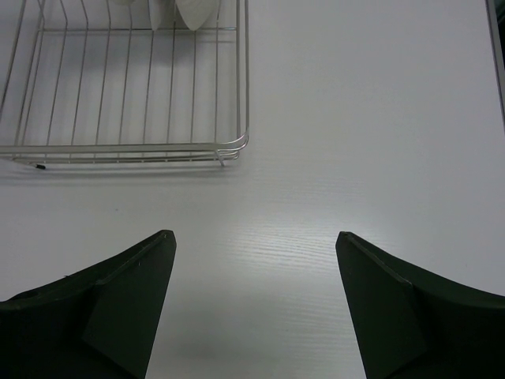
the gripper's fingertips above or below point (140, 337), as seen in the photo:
above
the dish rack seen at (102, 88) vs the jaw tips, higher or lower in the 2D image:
higher
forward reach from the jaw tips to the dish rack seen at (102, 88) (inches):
12.3
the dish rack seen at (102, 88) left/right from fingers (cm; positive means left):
21.1
